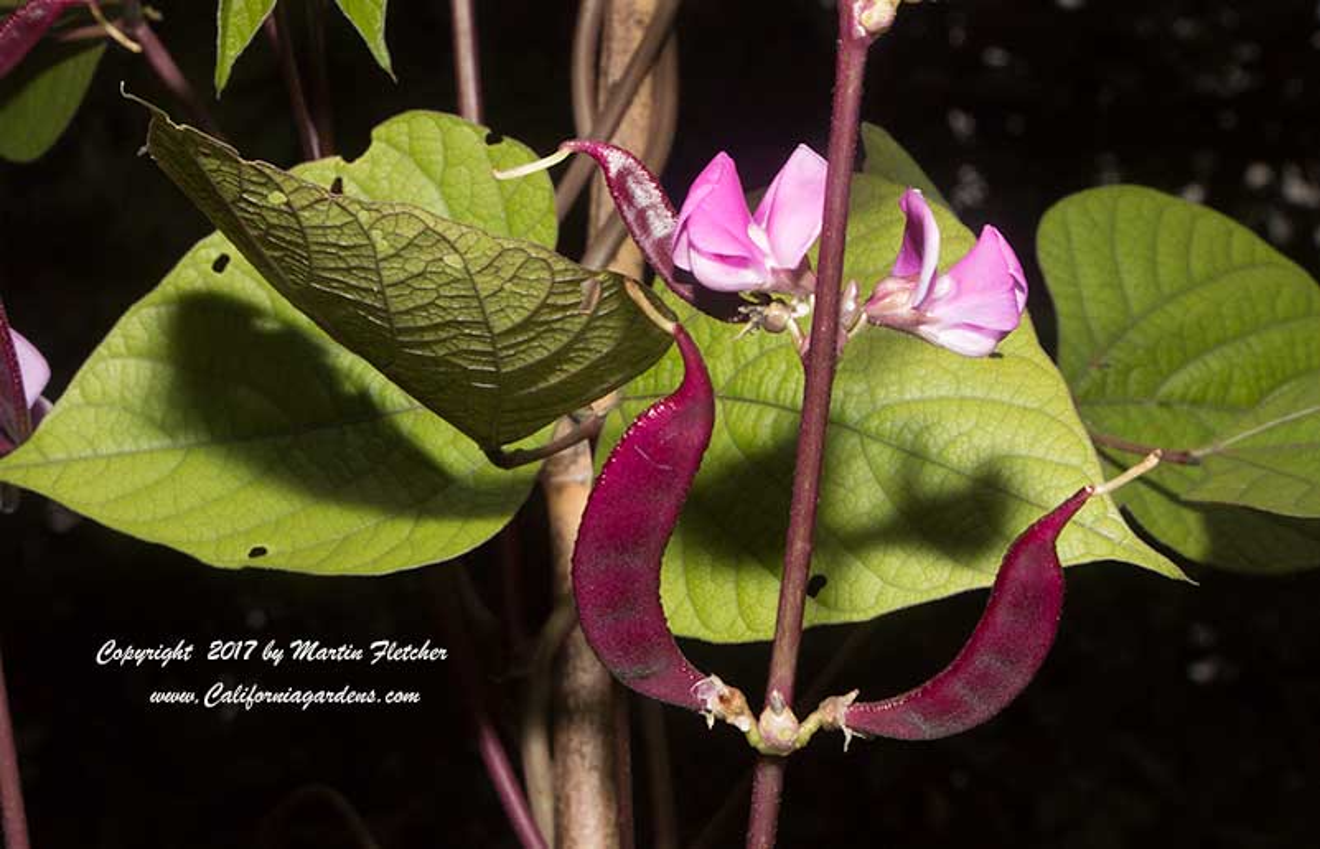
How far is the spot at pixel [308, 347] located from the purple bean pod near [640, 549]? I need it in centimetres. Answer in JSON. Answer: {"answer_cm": 18.4}
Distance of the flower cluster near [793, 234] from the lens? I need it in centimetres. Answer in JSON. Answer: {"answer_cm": 39.4}
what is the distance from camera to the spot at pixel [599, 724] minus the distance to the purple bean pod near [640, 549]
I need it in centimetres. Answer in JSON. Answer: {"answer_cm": 18.2}
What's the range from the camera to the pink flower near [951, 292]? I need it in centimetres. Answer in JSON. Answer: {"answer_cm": 40.3}
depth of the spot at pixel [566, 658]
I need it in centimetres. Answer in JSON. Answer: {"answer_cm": 55.5}
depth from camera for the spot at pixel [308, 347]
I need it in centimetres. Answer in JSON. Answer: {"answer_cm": 52.5}
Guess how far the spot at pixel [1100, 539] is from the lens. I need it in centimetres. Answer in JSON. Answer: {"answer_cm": 44.7}
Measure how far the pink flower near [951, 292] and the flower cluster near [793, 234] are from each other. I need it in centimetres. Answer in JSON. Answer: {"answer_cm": 3.2}
